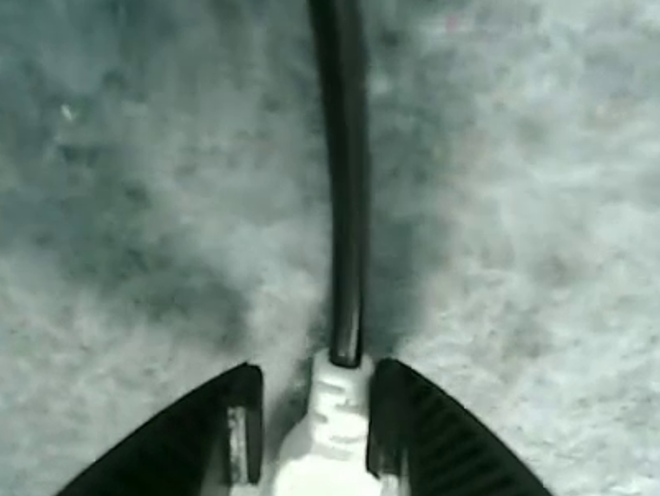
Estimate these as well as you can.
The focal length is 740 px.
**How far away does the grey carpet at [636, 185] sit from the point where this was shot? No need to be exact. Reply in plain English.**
That's 10 cm.

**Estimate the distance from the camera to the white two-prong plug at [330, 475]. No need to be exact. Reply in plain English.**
Roughly 12 cm from the viewpoint.

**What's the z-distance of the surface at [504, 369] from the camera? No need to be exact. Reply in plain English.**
I'd estimate 12 cm.

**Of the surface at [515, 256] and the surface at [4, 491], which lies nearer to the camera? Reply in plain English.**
The surface at [515, 256] is closer.

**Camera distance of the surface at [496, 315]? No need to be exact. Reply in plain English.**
I'd say 11 cm.

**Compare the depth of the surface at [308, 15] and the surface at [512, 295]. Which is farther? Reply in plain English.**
Farther: the surface at [512, 295]

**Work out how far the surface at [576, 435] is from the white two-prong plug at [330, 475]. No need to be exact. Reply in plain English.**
It comes to 4 cm.

